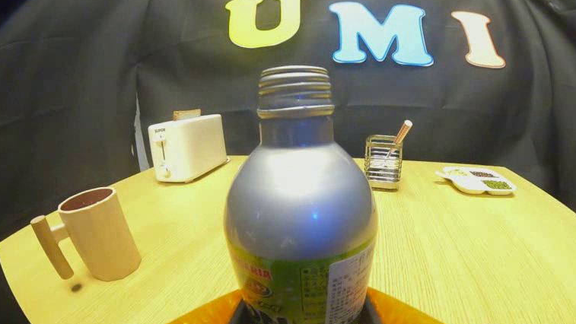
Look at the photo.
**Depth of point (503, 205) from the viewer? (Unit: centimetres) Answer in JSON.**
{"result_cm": 31.4}

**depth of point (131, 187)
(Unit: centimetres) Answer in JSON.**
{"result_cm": 65.3}

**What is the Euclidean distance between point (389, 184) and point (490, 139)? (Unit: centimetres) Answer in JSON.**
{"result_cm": 51.8}

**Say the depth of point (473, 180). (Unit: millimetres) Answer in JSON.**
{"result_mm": 409}

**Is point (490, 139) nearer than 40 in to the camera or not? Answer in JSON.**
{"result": true}

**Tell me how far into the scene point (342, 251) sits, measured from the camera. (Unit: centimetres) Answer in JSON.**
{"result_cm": 7.7}

